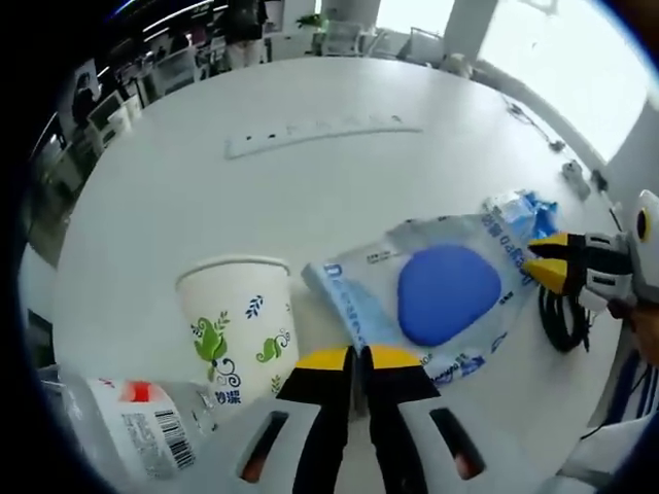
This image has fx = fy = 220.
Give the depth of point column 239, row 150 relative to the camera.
22.9 centimeters.
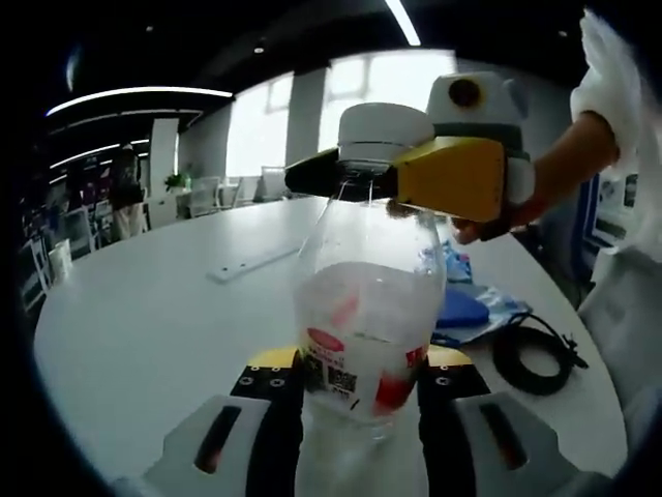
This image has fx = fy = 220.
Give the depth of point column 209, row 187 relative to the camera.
254.7 centimeters.
